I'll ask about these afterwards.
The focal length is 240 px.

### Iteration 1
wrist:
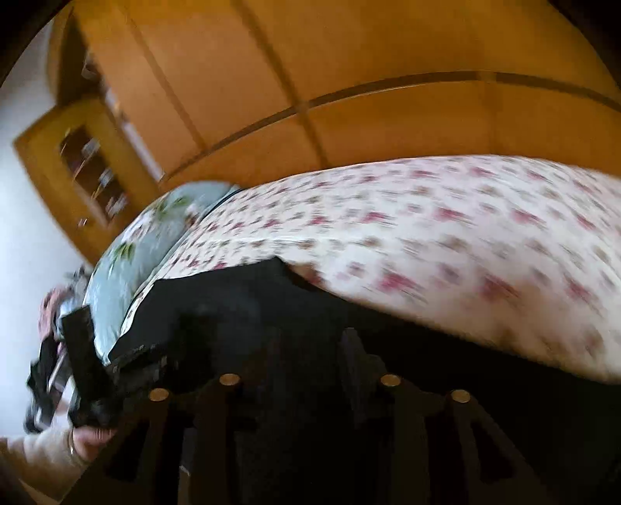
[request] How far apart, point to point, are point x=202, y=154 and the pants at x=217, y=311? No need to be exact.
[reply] 65cm.
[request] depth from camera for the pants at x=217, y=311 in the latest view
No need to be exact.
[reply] 26cm.
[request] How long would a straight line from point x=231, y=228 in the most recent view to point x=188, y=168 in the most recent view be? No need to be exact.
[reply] 50cm.

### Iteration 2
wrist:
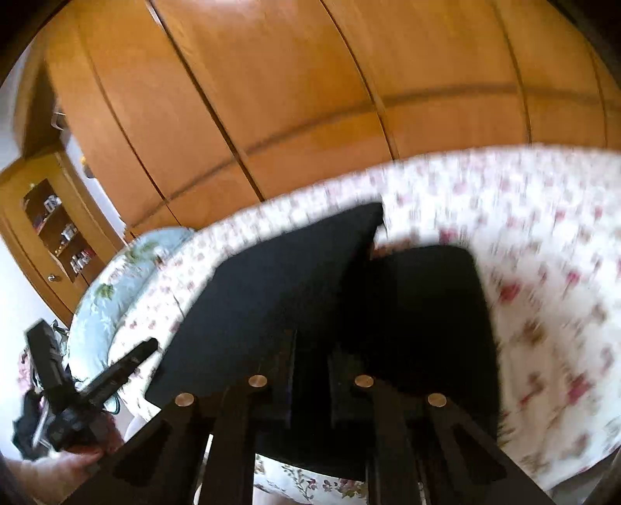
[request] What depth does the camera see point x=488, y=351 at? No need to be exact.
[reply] 13cm.
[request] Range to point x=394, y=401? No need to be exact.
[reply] 7cm.
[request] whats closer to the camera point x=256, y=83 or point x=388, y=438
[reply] Point x=388, y=438.
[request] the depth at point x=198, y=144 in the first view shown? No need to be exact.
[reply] 65cm.
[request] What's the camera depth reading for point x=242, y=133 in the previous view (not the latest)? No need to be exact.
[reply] 55cm.
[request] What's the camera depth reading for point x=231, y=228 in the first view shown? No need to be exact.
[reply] 48cm.
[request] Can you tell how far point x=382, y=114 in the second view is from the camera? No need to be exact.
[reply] 43cm.
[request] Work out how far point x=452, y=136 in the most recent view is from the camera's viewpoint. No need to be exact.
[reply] 41cm.
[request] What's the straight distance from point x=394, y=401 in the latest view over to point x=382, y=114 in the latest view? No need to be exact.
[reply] 55cm.
